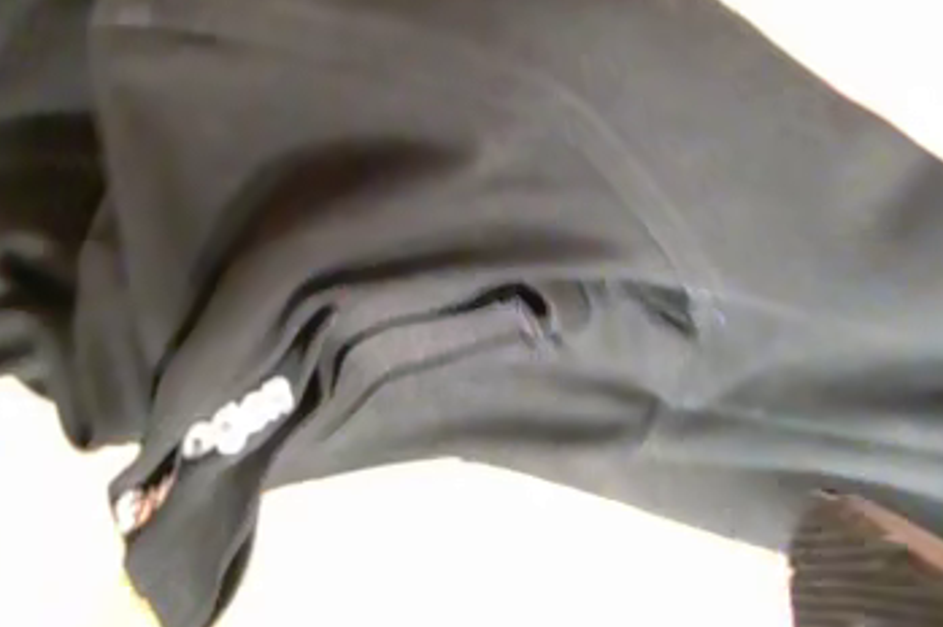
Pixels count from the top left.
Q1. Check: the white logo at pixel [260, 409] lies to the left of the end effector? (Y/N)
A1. Y

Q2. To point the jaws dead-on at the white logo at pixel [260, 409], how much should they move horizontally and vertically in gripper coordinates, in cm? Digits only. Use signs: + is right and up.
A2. -3.0, -6.1

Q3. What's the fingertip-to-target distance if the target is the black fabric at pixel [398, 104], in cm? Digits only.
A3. 12.3

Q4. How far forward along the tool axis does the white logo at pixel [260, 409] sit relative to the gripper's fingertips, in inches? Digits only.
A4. 3.7

